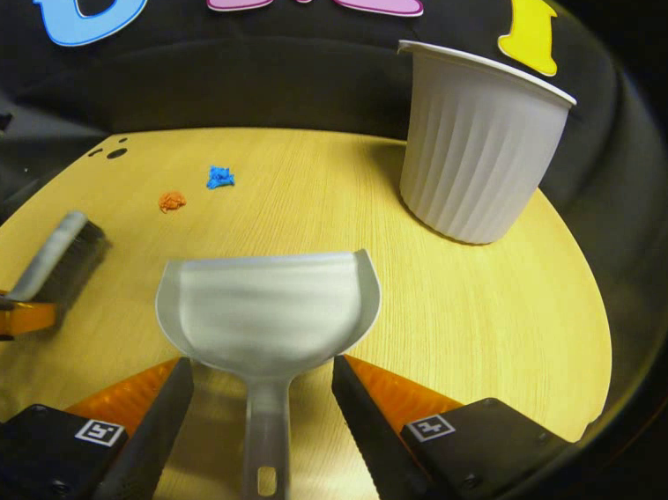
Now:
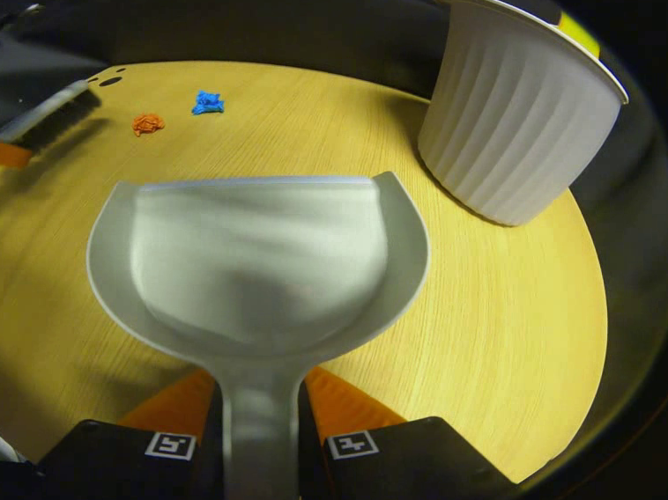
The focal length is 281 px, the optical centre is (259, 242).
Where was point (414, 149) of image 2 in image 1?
[398, 196]
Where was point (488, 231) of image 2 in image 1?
[468, 251]
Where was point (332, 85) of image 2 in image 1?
[321, 143]
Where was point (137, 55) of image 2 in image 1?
[137, 124]
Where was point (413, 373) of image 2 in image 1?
[426, 371]
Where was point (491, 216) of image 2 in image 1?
[468, 240]
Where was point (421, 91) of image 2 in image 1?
[398, 133]
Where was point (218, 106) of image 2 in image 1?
[230, 180]
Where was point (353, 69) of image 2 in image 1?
[335, 124]
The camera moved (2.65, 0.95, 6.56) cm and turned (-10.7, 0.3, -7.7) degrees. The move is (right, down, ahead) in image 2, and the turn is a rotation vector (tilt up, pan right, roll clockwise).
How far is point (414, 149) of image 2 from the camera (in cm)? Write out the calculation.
Match in image 1: (398, 196)
Lens distortion: too large to triangulate
Estimated depth ≈ 28.4 cm
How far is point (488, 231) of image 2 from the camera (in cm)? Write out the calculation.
Match in image 1: (468, 251)
Lens distortion: too large to triangulate
Estimated depth ≈ 21.6 cm
